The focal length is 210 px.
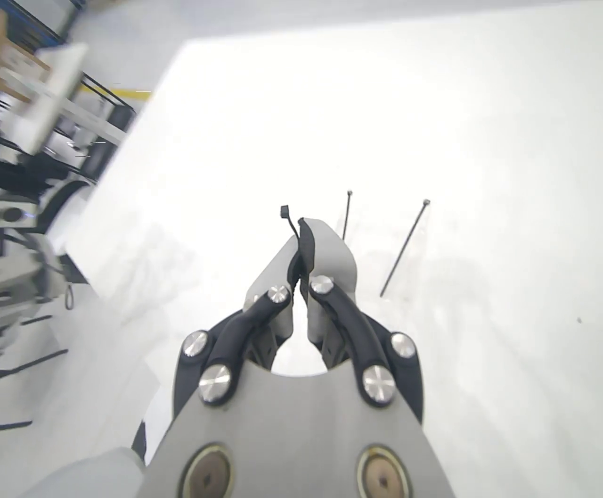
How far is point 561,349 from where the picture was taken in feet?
0.50

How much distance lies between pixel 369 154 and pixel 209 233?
0.27 m

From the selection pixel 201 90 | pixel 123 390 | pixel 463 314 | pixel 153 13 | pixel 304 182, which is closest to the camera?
pixel 463 314

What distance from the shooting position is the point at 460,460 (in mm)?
160

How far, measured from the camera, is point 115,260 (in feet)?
1.33

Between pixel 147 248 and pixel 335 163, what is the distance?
1.207 ft

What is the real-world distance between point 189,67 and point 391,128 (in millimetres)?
469

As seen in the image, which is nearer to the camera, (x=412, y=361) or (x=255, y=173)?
(x=412, y=361)

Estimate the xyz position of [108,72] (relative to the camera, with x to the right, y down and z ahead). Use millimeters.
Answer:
(-2164, -1678, 2180)

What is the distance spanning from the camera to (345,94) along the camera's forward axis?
0.29m

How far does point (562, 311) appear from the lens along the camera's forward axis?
159mm

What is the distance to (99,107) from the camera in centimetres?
177.4

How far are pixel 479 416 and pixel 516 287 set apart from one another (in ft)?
0.34

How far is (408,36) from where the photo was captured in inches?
10.71

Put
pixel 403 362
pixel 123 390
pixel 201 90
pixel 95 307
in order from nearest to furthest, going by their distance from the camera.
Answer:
pixel 403 362 → pixel 201 90 → pixel 123 390 → pixel 95 307

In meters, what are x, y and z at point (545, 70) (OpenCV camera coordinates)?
(0.224, -0.159, 0.204)

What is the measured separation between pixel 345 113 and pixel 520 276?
26.4 cm

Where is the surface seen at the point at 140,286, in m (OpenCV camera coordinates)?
(-0.304, 0.091, 0.362)

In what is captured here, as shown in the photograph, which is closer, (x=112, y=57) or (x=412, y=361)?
(x=412, y=361)

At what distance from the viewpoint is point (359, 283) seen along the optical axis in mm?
225

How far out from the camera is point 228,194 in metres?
0.34

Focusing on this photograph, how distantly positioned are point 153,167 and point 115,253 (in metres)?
0.18

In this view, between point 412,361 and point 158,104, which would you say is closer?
point 412,361
